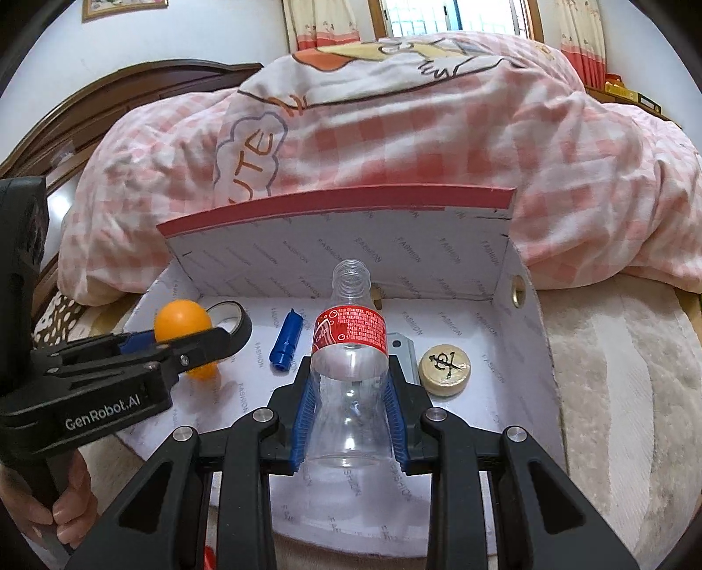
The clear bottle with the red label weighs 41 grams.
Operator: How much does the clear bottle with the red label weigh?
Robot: It weighs 41 grams.
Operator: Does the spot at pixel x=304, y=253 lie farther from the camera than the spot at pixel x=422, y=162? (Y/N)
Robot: Y
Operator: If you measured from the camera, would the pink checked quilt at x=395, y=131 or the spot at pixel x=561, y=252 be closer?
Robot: the spot at pixel x=561, y=252
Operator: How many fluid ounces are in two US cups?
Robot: There are 16 US fluid ounces in two US cups.
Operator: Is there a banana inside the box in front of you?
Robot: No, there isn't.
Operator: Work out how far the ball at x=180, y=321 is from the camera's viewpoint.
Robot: 13.6 cm
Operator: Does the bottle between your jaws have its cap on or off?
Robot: The cap is off, so the top of the bottle is open.
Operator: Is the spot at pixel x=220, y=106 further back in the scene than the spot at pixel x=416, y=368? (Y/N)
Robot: Y
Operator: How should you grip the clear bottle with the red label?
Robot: Squeeze it gently around the middle and keep it steady, since thin plastic can dent or slip.
